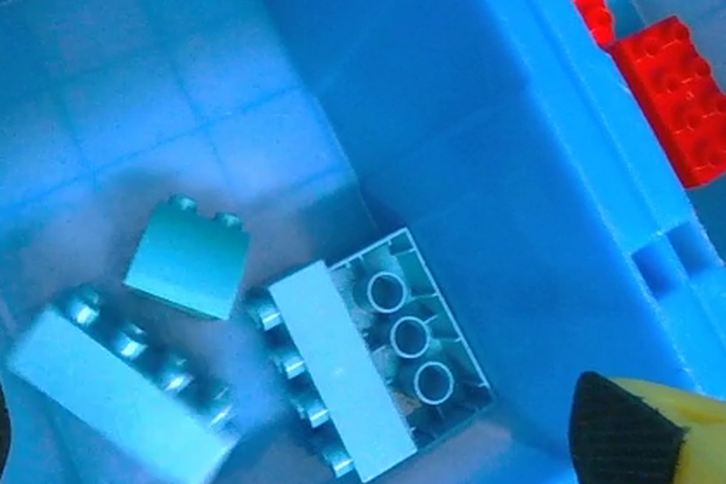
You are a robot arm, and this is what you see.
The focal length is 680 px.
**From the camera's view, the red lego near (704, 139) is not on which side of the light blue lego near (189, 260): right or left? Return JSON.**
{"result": "left"}

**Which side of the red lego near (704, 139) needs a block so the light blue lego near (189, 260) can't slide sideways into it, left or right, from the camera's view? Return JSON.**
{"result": "left"}

